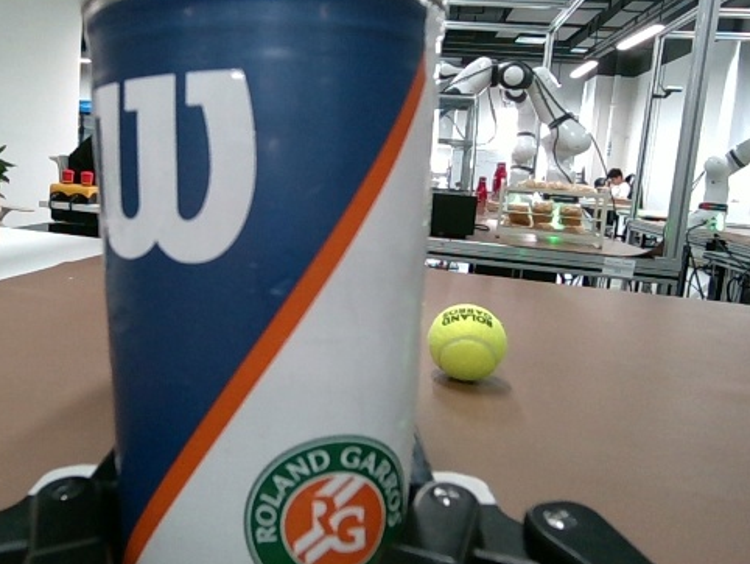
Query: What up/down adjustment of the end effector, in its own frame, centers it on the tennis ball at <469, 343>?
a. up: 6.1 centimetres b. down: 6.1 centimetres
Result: b
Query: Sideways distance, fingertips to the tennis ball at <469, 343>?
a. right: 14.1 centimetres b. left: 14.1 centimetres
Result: a
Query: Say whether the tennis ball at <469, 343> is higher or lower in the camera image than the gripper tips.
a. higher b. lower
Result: a
